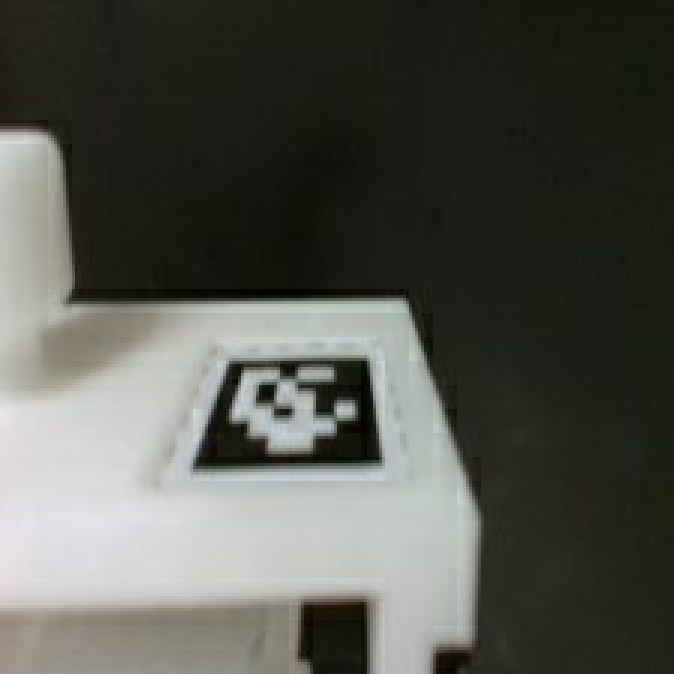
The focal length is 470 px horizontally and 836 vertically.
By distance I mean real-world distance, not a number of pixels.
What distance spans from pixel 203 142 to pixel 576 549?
126 mm

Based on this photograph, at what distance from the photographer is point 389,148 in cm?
12.1

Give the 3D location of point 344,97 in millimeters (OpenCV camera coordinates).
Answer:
(1, -33, 119)

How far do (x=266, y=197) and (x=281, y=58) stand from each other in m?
0.02

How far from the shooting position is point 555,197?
0.407 feet

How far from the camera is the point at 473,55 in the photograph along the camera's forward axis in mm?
117

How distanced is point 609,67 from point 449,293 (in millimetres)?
49

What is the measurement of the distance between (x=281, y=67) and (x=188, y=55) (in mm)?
23

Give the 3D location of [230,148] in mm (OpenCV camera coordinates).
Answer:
(-28, -26, 121)

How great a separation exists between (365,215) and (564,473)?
7.3 cm

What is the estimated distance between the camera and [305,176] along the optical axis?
0.12m

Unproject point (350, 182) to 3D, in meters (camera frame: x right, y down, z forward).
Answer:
(0.002, -0.022, 0.123)

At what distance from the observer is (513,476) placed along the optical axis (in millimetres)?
139

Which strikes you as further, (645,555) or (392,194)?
(645,555)

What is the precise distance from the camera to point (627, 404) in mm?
135

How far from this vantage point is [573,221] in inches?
4.93

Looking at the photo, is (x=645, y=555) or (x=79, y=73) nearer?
(x=79, y=73)

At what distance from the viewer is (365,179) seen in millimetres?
123

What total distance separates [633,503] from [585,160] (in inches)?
2.41

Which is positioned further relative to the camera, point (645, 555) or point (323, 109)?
point (645, 555)

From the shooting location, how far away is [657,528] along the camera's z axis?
143 mm
